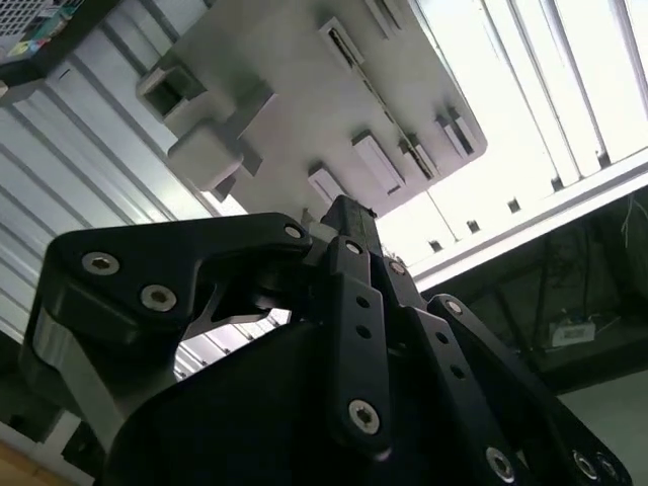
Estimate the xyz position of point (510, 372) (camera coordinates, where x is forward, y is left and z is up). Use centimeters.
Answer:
(10.0, -4.7, -3.3)

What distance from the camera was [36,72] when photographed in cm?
30.2

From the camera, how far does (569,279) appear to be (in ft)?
4.442

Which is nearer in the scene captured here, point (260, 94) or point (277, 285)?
point (277, 285)

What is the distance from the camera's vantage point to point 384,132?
329 mm

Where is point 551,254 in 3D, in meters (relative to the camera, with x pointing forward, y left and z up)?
(1.303, -0.749, -0.048)

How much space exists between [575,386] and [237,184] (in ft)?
5.993

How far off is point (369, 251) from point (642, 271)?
1.601 meters

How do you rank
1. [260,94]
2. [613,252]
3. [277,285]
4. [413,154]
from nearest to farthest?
[277,285]
[260,94]
[413,154]
[613,252]

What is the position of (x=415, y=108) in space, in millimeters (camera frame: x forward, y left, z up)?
(318, -74, 104)

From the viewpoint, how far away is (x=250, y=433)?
0.204 feet

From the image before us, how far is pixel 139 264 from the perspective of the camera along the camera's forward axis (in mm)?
79

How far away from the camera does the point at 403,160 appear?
0.339 meters

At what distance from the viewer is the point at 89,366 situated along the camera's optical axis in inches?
2.71

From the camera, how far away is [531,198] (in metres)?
0.362

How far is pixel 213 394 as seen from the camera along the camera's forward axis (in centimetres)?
6.6

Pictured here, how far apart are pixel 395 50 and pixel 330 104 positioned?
0.205ft

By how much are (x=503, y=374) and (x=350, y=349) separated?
1.89 inches

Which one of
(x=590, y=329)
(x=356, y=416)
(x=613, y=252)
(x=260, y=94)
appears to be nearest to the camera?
(x=356, y=416)

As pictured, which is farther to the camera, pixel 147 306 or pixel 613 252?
pixel 613 252

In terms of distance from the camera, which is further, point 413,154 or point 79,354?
point 413,154

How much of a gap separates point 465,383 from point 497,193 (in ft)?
1.037

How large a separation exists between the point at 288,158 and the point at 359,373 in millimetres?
289
